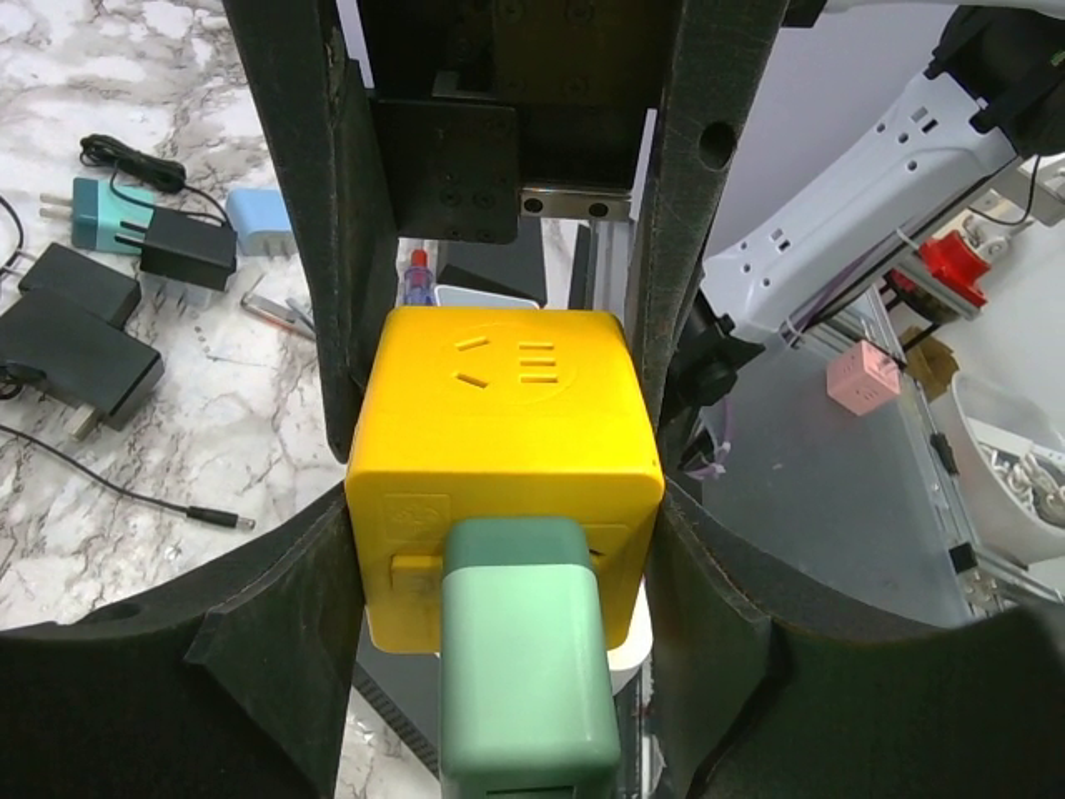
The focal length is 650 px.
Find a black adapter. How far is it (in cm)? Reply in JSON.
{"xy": [183, 248], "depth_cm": 39.2}
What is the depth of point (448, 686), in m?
0.10
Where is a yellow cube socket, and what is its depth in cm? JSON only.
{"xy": [501, 415], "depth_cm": 12.6}
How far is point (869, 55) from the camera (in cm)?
63.0
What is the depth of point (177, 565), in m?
0.34
